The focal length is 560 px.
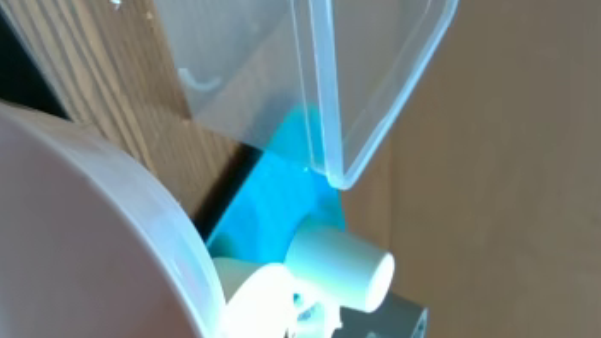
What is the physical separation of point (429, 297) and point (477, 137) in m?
0.387

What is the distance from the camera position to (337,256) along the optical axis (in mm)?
498

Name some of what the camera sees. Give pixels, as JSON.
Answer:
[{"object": "clear tub", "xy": [366, 41]}]

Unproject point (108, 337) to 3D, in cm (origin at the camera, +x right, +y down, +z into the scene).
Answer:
(-4.0, 3.5, 11.0)

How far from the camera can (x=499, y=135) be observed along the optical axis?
66.7cm

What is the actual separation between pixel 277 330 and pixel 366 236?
14.64 inches

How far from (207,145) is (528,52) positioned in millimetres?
378

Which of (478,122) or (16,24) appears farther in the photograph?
(478,122)

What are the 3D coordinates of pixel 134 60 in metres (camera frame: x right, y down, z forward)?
(-0.081, -0.052, 0.265)

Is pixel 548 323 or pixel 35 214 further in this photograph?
pixel 548 323

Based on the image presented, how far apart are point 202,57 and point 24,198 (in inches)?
8.60

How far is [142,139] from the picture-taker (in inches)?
11.26

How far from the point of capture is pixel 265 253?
1.526ft

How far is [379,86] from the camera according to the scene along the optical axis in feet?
1.111

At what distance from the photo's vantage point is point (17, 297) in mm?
111

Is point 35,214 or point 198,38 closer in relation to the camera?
point 35,214

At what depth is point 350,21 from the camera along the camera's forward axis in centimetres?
38.3

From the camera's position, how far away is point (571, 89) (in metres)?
0.589
